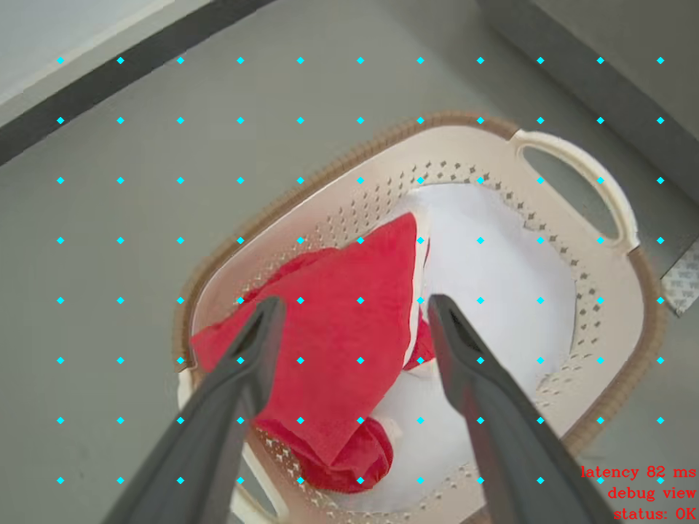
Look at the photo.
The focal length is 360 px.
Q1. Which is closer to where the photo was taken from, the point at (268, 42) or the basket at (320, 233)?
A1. the basket at (320, 233)

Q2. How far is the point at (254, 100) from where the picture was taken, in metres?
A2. about 0.482 m

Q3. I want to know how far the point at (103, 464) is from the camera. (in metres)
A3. about 0.346 m

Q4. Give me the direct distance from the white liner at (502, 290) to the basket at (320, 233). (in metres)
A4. about 0.171 m

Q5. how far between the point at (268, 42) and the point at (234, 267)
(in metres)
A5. about 0.404 m

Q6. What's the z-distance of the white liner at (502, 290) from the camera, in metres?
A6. about 0.321 m

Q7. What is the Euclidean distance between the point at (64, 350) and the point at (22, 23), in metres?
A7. about 0.355 m

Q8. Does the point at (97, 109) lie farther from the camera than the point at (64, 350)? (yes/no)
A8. yes

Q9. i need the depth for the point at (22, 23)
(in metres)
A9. about 0.366 m

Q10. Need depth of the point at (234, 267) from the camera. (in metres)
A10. about 0.264 m

